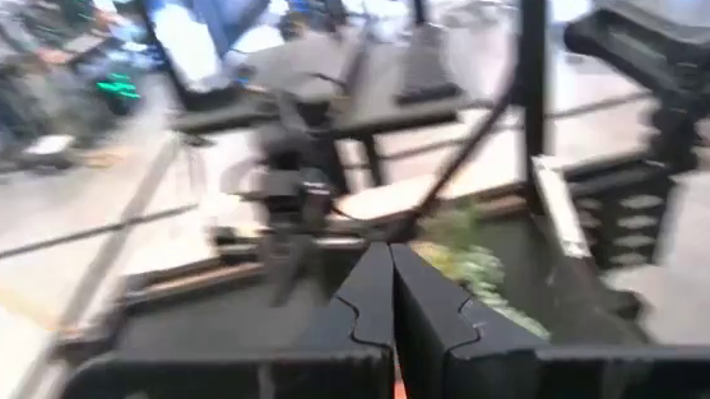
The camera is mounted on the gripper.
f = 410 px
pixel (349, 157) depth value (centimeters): 96
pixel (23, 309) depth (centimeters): 218
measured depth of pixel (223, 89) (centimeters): 99
